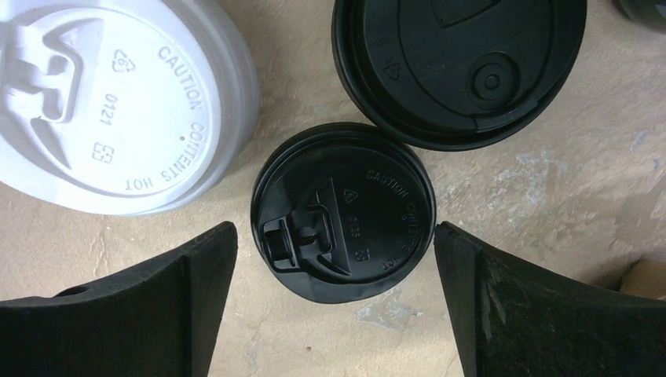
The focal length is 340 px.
Which horizontal direction in the camera image points from the black lid located at column 343, row 196 toward the white lid located at column 121, row 141: left or right?
Options: left | right
Answer:
left
In a left-right mirrored copy of this photo, which side shows the white lid located at column 121, row 141, right or left?
Options: right | left
Answer:
right
